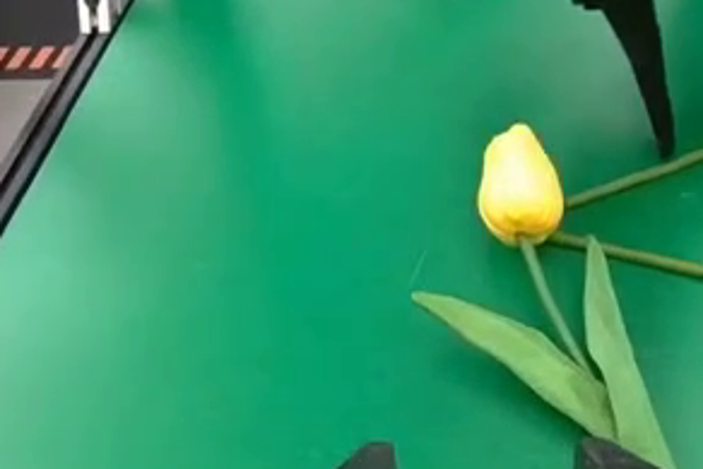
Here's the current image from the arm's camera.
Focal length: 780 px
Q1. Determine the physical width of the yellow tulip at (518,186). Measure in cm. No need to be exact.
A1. Just about 3 centimetres.

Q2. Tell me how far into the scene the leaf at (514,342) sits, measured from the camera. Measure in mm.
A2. About 264 millimetres.

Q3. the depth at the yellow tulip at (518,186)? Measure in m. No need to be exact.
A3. Looks like 0.29 metres.

